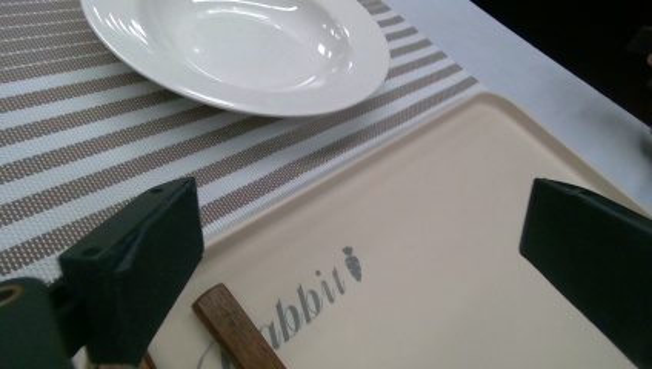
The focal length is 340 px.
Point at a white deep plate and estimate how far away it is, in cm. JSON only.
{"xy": [282, 57], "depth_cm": 27.4}
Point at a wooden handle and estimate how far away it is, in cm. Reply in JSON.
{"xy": [220, 312], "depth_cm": 14.3}
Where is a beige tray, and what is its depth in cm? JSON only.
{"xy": [449, 305], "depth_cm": 18.9}
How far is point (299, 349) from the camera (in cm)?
15.3
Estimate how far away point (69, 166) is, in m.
0.17
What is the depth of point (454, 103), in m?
0.32
